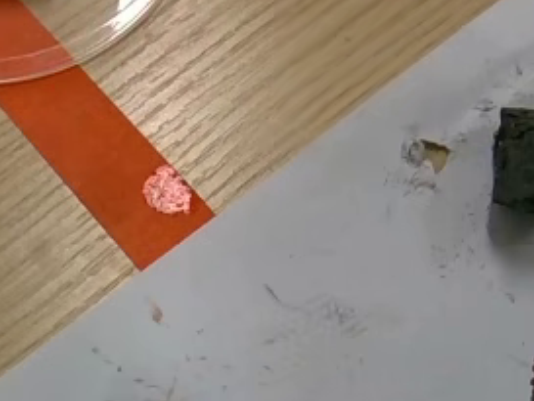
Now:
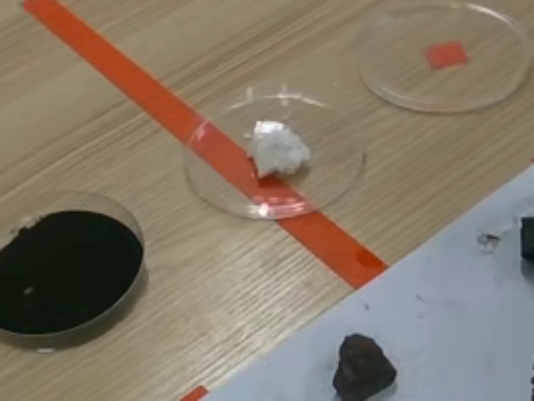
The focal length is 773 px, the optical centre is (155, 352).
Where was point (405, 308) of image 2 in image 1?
[240, 317]
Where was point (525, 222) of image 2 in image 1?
[510, 121]
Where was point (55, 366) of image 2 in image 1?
out of view
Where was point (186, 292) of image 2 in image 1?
out of view
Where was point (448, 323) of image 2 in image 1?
[327, 360]
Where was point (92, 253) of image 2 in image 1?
out of view
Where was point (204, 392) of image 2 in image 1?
out of view
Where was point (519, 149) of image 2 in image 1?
out of view
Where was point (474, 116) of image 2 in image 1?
out of view
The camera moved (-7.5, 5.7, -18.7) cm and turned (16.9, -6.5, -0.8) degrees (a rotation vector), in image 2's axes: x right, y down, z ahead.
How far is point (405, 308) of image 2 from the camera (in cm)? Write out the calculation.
Match in image 1: (240, 317)
Lens distortion: small
Corrected for the turn = (240, 317) rotated by (-16.9, 6.5, 0.8) degrees = (334, 553)
Disparity in y = 553 - 308 = 245 px
Pixels from centre = 553 - 352 = 201 px
Depth = (focal length × move down - pixels from centre × move ahead) / disparity = (773 × 5.7 - 201 × (-18.7)) / 245 = (4406.1 - (-3758.7)) / 245 = 8164.8 / 245 = 33.3 cm
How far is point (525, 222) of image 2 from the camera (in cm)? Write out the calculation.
Match in image 1: (510, 121)
Lens distortion: small
Corrected for the turn = (510, 121) rotated by (-16.9, 6.5, 0.8) degrees = (606, 355)
Disparity in y = 355 - 222 = 133 px
Pixels from centre = 355 - 352 = 3 px
Depth = (focal length × move down - pixels from centre × move ahead) / disparity = (773 × 5.7 - 3 × (-18.7)) / 133 = (4406.1 - (-56.1)) / 133 = 4462.2 / 133 = 33.6 cm
